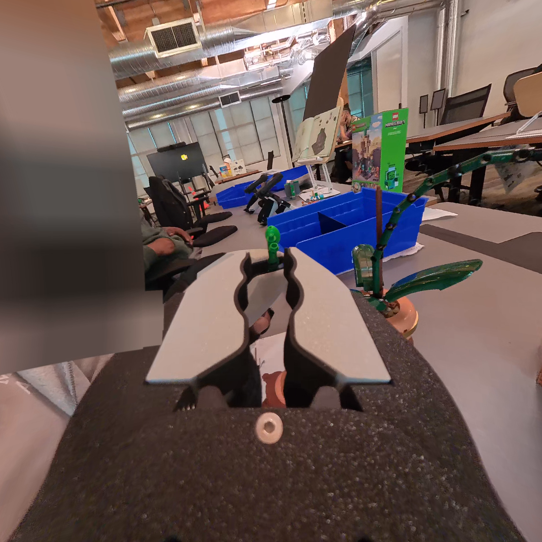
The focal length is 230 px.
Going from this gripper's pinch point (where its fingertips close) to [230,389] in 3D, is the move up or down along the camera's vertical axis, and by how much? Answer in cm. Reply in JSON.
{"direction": "down", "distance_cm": 4.9}

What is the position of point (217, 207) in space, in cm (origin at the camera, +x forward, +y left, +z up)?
(165.0, 39.0, 46.4)

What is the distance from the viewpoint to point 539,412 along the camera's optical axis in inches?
7.97

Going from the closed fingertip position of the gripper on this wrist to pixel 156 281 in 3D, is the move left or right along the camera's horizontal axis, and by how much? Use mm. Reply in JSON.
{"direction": "left", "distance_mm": 406}

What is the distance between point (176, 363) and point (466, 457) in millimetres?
73

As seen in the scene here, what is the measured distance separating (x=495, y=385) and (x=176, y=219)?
2.28 meters

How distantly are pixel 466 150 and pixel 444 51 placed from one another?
438.3 cm

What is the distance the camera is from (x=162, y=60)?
3574mm

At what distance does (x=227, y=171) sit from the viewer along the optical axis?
12.836 feet

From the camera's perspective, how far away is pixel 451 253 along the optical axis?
0.45 m

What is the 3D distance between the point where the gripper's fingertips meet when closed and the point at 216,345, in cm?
8.1

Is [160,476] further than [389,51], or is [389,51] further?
[389,51]

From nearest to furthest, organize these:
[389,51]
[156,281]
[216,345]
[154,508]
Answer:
[154,508], [216,345], [156,281], [389,51]

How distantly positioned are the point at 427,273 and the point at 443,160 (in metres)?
2.67

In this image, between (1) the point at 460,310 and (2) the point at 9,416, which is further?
(1) the point at 460,310

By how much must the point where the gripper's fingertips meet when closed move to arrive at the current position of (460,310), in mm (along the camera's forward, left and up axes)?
(178, -269, -67)

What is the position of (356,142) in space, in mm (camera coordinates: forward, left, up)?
(875, -328, 493)

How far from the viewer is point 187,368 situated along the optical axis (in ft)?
0.21

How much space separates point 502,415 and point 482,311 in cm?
15.1

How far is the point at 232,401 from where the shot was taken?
24.8 cm

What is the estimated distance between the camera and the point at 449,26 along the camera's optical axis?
3968mm

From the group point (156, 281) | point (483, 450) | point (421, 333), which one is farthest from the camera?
point (156, 281)

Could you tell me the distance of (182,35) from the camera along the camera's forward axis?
3345 millimetres

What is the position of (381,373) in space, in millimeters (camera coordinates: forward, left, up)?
(64, -31, -29)

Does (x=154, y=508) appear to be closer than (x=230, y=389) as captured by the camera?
Yes

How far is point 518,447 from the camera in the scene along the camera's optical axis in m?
0.19
